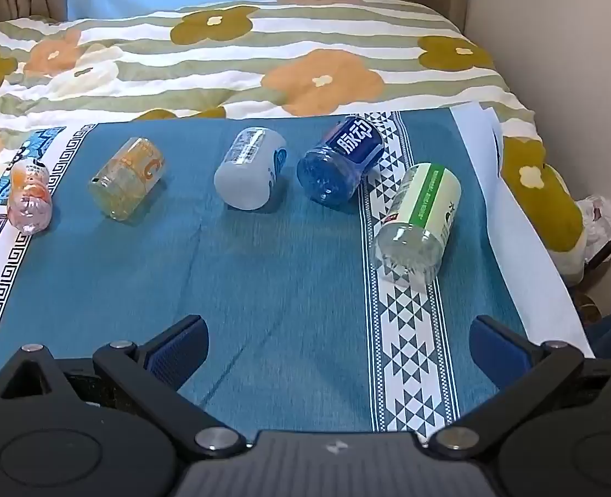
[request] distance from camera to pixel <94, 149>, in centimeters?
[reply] Roughly 51.8 cm from the viewpoint.
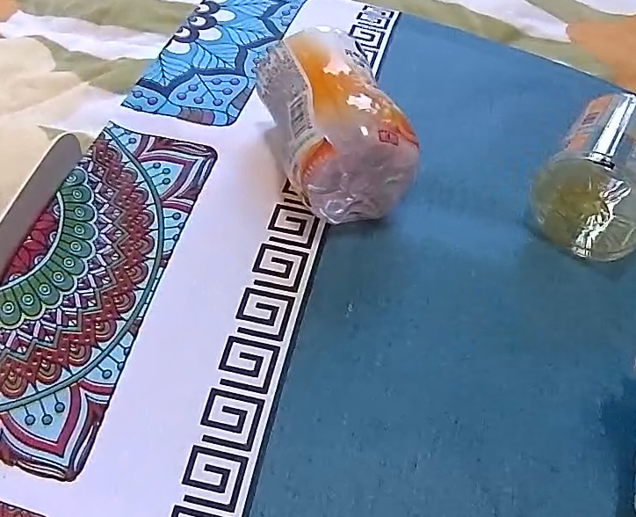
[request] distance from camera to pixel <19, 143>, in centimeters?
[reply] Roughly 58.6 cm from the viewpoint.
